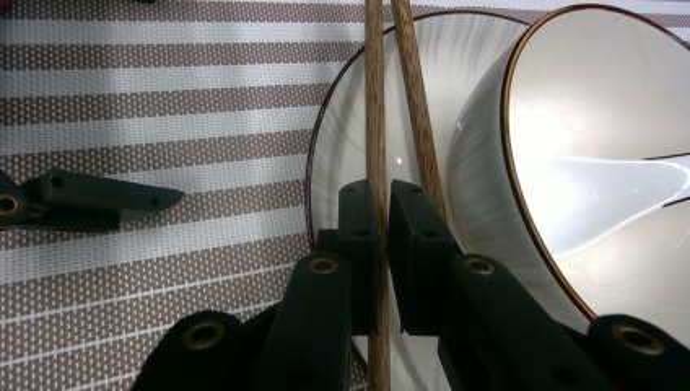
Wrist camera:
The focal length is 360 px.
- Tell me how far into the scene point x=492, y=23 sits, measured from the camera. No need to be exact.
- about 7 inches
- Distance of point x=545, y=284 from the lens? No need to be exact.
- about 4 inches
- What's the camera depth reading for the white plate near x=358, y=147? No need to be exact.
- about 6 inches
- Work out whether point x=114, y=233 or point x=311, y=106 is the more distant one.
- point x=311, y=106
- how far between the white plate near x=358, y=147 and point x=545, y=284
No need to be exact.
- about 3 inches
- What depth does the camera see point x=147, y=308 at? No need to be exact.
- about 5 inches
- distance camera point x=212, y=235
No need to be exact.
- about 5 inches
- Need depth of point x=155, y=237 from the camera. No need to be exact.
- about 5 inches
